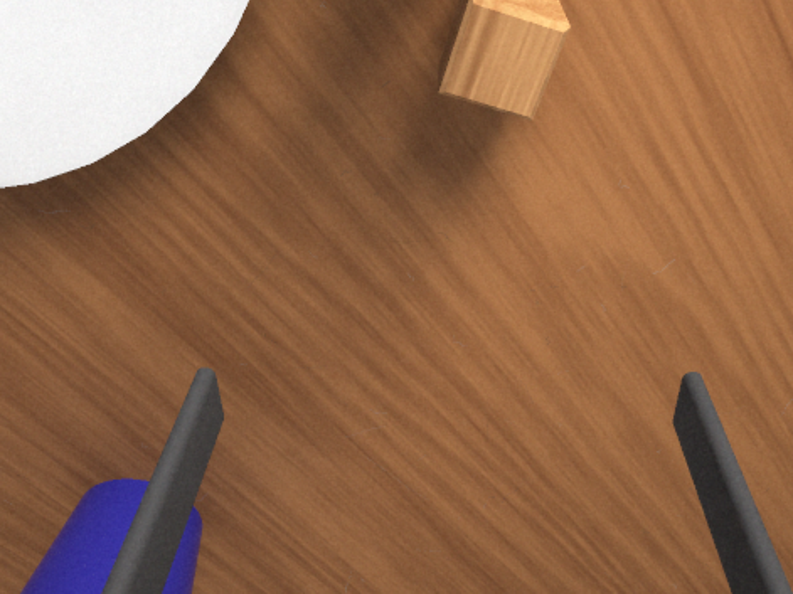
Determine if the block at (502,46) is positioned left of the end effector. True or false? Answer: false
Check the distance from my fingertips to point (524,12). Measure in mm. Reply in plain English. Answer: The separation between the fingertips and point (524,12) measures 107 mm.
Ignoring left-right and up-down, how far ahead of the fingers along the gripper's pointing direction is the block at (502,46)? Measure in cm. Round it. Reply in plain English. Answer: Measured along the approach axis, the fingertips are short of the block at (502,46) by 9 cm.
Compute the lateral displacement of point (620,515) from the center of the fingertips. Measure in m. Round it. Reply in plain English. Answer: The left/right displacement of point (620,515) relative to the tool tip is 0.08 m to the right.
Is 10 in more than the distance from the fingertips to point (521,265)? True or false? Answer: true
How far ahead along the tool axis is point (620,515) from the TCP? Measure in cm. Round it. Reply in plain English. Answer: For the fingertips to be even with point (620,515), the arm must advance 13 cm.
